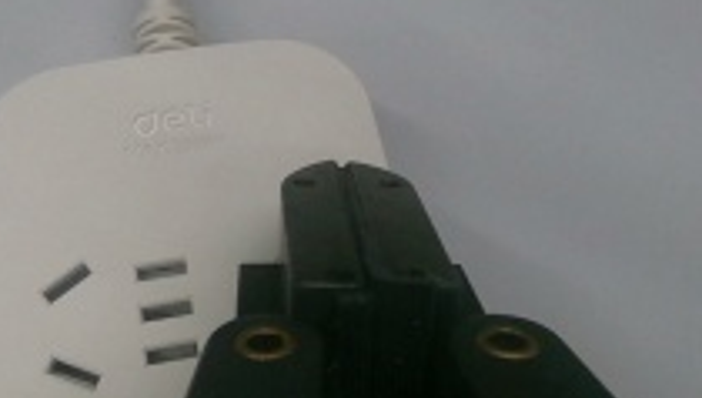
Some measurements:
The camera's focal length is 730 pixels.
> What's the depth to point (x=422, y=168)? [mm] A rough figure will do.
159
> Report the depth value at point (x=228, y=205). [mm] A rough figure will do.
114
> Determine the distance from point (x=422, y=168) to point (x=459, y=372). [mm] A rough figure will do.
96
